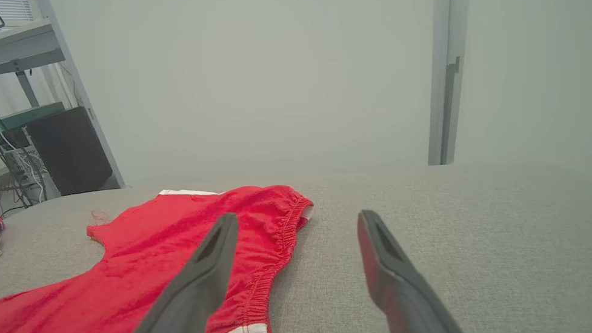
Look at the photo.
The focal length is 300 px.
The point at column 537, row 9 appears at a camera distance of 25.7in.
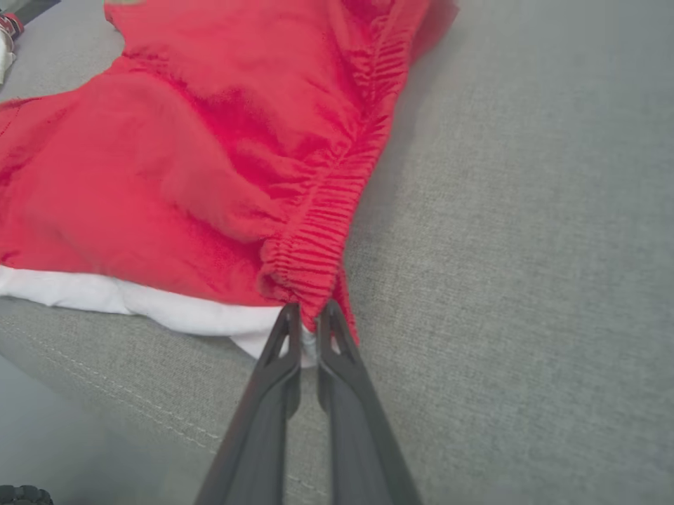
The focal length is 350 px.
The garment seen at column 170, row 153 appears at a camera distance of 7.0in.
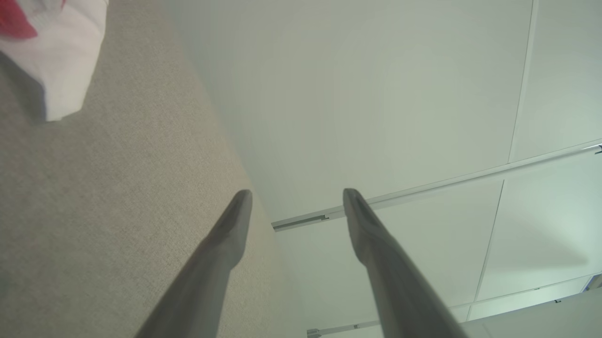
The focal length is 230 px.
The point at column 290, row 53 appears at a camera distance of 26.4in.
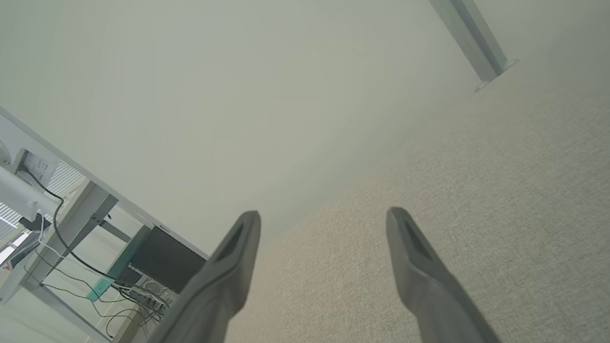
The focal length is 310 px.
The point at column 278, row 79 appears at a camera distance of 29.9in.
